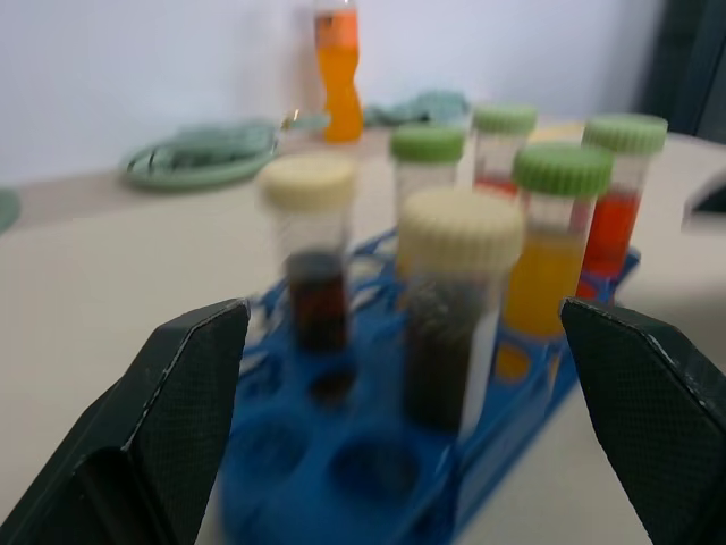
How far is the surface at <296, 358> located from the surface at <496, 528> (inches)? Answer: 3.9 in or so.
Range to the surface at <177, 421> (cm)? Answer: Around 6.6 cm.
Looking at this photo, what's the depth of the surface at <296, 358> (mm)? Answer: About 183 mm.
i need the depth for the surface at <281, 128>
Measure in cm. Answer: 58.8 cm.
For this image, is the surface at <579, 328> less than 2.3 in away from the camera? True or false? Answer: False.
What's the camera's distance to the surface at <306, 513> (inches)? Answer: Around 4.9 in.
